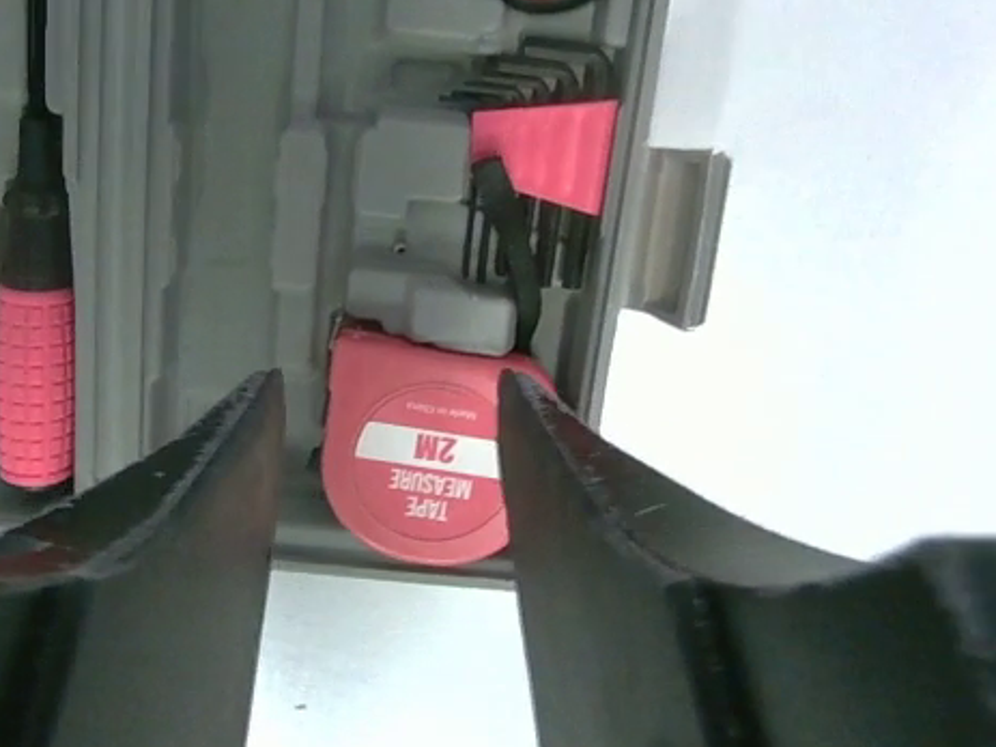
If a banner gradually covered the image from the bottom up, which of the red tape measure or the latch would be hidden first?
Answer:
The red tape measure
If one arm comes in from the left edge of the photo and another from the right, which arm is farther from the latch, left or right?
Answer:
Left
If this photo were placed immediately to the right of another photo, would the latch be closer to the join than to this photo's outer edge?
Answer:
No
